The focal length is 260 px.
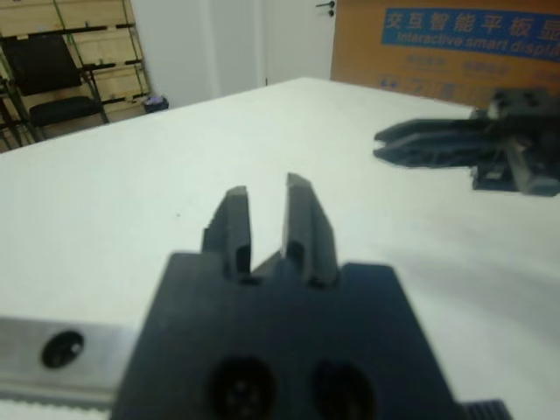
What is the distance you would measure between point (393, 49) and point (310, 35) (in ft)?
5.088

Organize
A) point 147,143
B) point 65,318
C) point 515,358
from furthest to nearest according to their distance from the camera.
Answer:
1. point 147,143
2. point 65,318
3. point 515,358

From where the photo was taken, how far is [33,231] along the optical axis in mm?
286

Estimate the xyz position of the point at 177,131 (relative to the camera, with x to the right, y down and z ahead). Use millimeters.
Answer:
(-176, -160, 518)

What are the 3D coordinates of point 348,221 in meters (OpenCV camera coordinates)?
(0.092, 0.012, 0.282)

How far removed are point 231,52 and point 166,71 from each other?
0.614 m

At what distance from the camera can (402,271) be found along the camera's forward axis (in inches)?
8.87

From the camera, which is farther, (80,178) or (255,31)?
(255,31)

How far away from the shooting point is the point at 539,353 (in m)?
0.165

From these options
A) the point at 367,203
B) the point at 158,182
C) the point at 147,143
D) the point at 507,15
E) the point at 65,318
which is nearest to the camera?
the point at 65,318

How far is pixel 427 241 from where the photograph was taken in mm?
255

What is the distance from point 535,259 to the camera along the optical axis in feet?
0.755

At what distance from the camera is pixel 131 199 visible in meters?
0.330

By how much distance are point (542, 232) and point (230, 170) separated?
370 millimetres

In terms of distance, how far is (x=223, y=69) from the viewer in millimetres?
2441

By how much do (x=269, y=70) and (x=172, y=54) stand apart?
0.918 meters

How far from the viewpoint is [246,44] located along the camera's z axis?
2404 millimetres

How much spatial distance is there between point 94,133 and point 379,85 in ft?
3.312

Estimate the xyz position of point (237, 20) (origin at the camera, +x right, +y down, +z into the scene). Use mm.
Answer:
(-239, -1689, 2276)

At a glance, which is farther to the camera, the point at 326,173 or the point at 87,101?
the point at 87,101

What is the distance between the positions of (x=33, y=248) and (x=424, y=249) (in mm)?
392

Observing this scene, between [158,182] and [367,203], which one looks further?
[158,182]

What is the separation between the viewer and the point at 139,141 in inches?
19.05
